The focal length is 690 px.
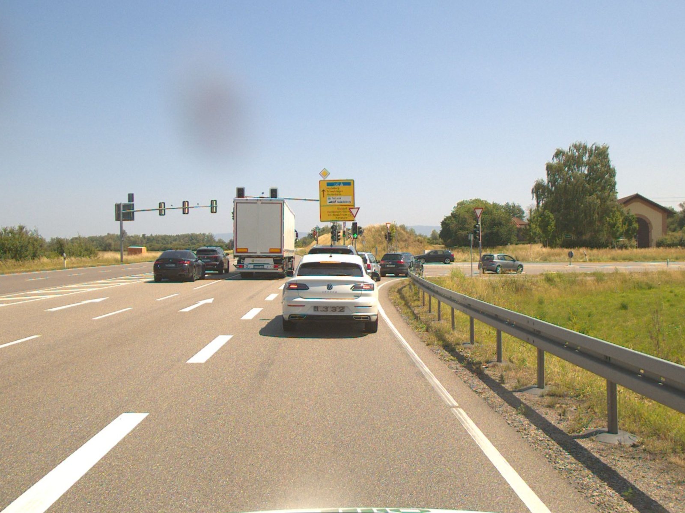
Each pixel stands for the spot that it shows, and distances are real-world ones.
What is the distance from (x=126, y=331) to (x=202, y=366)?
176 inches

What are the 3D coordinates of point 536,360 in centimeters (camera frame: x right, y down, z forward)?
(271, 138, 967)

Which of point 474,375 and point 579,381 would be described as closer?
point 579,381

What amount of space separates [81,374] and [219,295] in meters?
14.8

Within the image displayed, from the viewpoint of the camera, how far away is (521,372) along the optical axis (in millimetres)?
8952

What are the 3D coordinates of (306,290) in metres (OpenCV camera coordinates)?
(-0.65, 0.59, 12.41)

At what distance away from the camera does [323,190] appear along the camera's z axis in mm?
52101

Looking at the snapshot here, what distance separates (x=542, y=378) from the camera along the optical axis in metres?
8.25

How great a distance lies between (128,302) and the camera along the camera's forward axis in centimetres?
2039

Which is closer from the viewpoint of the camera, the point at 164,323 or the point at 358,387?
the point at 358,387

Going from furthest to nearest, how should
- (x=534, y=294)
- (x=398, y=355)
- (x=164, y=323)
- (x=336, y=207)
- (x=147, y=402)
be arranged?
(x=336, y=207)
(x=534, y=294)
(x=164, y=323)
(x=398, y=355)
(x=147, y=402)

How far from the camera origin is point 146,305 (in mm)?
19118

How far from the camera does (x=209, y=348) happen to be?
10739mm

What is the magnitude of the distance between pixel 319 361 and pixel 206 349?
6.62 ft

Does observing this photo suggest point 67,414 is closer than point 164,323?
Yes

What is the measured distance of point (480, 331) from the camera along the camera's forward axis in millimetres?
13505

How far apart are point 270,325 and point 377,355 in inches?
165

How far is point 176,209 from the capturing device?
73866 mm

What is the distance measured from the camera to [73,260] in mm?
59409

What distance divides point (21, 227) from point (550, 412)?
5071cm

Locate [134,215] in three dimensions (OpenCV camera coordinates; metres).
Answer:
(-22.34, -4.19, 73.99)

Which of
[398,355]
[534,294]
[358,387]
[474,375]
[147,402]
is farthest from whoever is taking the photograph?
[534,294]

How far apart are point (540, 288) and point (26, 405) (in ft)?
130
